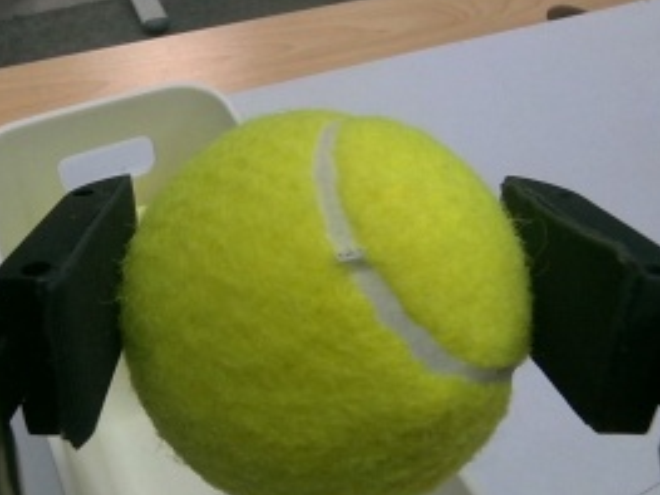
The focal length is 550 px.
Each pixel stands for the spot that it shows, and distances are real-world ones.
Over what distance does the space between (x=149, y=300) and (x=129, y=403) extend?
173 mm

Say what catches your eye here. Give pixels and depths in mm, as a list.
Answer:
- yellow-green tennis ball (327, 310): 72 mm
- white oblong bin (61, 149): 211 mm

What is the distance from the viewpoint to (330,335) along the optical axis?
7.2cm

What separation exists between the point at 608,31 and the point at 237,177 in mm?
478

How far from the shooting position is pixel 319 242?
7.4 cm

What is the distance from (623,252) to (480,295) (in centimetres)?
2.2

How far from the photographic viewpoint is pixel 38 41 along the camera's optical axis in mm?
1381

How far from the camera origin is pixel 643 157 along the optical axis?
0.379m

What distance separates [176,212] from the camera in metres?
0.085

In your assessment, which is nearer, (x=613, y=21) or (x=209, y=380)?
(x=209, y=380)

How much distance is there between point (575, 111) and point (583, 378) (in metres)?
0.354

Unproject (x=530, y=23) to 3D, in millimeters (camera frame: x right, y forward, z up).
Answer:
(174, 499, 196)

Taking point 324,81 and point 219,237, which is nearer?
point 219,237

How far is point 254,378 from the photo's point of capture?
7.4cm

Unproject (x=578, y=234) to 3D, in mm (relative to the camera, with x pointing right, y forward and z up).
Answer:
(39, 90, 2)

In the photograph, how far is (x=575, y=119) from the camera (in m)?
0.392

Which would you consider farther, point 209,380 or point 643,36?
point 643,36

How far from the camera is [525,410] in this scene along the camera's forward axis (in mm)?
258
